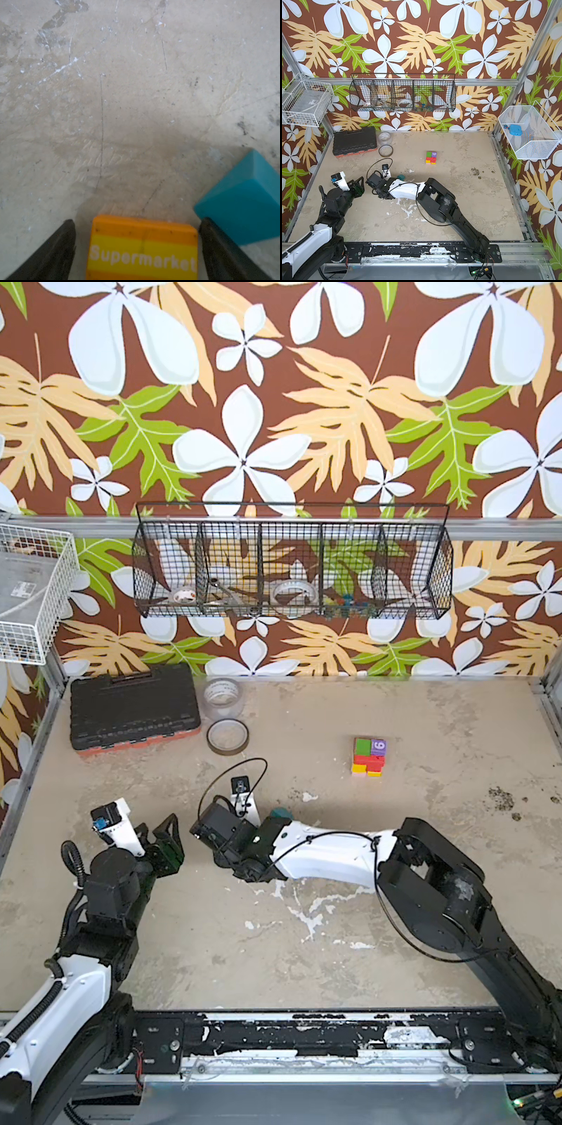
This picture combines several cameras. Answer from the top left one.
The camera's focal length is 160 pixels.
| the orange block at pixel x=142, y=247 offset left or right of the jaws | right 0.4 cm |
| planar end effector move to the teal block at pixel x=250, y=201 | right 5.8 cm, then up 2.5 cm |
